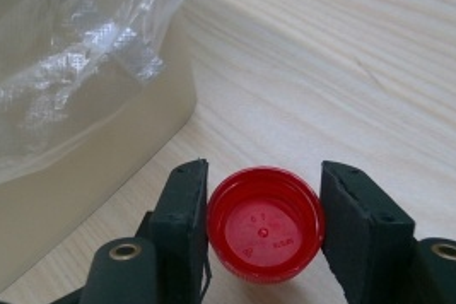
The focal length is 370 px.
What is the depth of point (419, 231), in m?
0.13
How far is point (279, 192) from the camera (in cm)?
9.5
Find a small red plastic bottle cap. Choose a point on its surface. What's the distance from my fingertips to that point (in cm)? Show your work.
Where the fingertips would meet: at (261, 187), depth ≈ 11.2 cm
Small red plastic bottle cap: at (265, 229), depth ≈ 9.3 cm
Forward = object depth - fingertip depth = 9.3 - 11.2 = -1.9 cm
Right of the fingertips ≈ 0.0 cm
Down from the fingertips ≈ 1.0 cm
Straight-line distance = √(forward² + right² + down²) = √((-1.9)² + 0.0² + 1.0²) = 2.1 cm
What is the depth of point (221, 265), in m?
0.13
